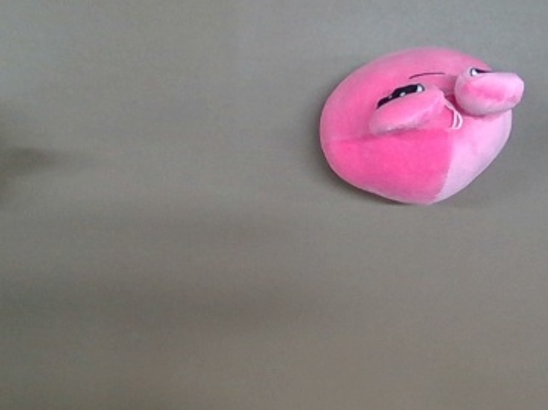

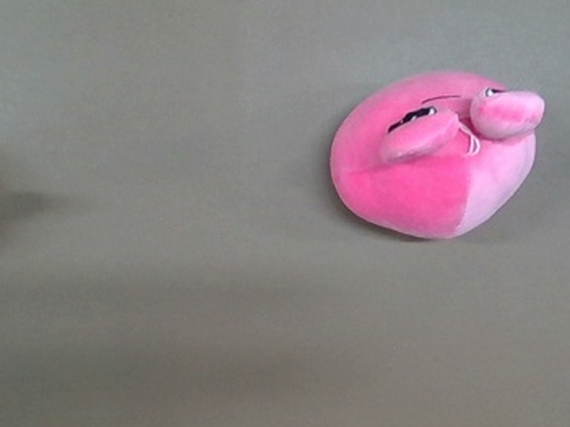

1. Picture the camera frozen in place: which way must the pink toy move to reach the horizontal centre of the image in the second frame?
left
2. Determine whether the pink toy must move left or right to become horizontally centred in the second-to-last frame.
left
